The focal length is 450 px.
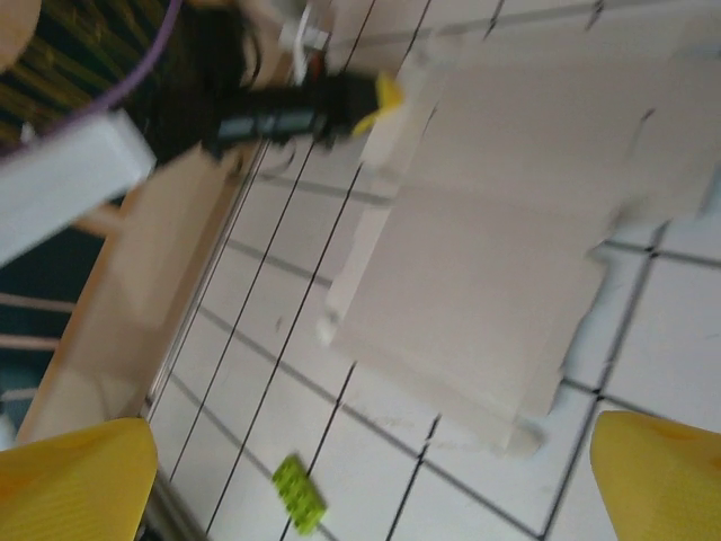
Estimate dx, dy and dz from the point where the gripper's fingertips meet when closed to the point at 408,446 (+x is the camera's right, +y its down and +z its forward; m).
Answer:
(0.037, 0.104, 0.265)

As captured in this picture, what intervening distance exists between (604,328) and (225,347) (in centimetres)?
42.2

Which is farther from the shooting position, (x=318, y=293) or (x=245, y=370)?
(x=245, y=370)

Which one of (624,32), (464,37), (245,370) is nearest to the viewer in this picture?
(624,32)

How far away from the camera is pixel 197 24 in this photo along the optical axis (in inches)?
15.19

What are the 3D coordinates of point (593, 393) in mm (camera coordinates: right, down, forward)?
(152, 77, 288)

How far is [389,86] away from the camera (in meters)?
0.448

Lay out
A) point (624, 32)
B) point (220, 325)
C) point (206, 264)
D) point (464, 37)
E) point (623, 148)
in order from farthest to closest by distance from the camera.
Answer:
point (206, 264)
point (220, 325)
point (464, 37)
point (624, 32)
point (623, 148)

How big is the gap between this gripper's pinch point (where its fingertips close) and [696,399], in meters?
0.253

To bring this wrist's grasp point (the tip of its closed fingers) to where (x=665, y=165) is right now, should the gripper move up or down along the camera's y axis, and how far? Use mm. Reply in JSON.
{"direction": "up", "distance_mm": 109}

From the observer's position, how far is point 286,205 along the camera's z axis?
0.561 meters

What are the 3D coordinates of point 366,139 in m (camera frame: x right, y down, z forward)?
(0.007, -0.154, 0.503)

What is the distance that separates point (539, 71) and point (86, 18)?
53.4 centimetres

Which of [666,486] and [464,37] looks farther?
[464,37]

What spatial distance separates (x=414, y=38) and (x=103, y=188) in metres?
0.368

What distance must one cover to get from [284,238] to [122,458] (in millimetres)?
471

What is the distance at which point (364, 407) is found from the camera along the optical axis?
396 millimetres

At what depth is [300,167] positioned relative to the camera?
567 millimetres

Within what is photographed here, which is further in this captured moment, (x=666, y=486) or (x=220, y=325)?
(x=220, y=325)

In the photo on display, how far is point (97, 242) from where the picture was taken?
611mm

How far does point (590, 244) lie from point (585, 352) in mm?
78

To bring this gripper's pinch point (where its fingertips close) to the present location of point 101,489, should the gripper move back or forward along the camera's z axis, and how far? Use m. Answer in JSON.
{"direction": "back", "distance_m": 0.017}

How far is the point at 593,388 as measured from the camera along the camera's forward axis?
0.947ft

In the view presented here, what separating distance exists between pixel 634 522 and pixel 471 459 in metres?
0.263

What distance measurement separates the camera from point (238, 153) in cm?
69.5

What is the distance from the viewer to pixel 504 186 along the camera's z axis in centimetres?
37.5

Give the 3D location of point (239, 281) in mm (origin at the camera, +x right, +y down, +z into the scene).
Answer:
(-156, 8, 576)
